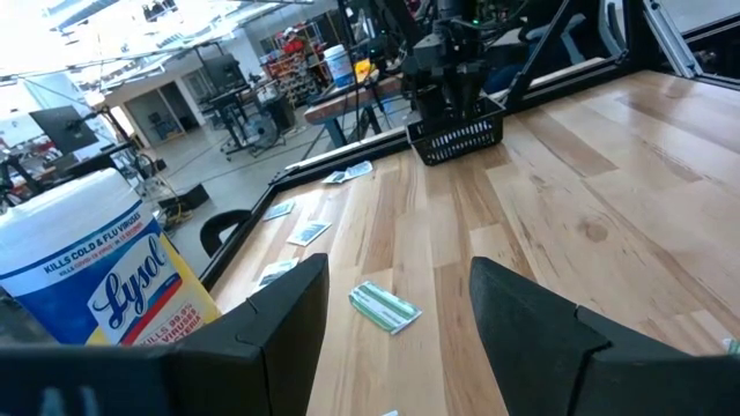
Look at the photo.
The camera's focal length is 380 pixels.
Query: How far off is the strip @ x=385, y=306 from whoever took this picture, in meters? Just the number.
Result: 0.365
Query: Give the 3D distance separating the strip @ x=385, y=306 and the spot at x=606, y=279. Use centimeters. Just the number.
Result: 19.2
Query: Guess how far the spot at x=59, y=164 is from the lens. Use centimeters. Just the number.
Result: 316.4
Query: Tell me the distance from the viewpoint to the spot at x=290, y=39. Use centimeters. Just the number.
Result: 477.6
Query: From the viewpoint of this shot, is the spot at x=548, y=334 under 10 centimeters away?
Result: Yes.
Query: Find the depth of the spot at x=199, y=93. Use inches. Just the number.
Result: 194.2
